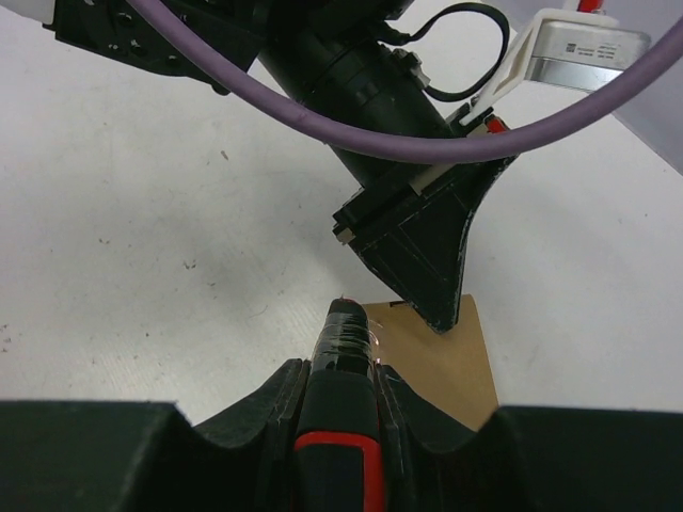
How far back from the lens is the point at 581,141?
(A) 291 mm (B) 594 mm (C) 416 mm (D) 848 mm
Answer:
C
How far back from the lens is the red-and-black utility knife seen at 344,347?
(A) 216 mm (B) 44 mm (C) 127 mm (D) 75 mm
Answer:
C
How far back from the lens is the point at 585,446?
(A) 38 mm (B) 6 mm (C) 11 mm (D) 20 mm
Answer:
A
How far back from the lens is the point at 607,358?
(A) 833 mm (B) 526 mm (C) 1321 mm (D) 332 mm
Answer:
D
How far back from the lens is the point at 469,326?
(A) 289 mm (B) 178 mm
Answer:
A
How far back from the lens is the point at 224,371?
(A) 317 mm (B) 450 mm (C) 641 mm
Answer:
A
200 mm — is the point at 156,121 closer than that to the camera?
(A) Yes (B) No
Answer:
B
